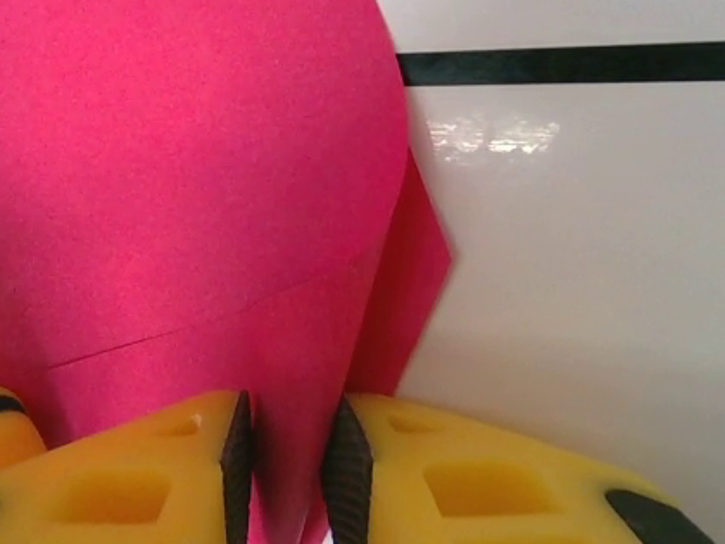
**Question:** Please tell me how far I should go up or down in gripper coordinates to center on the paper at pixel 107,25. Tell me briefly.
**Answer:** You'd move 1.9 inches up.

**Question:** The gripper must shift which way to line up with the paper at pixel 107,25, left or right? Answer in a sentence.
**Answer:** Relative to the end effector, the paper at pixel 107,25 falls on the left.

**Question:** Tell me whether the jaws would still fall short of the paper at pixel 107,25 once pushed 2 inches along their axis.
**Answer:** no

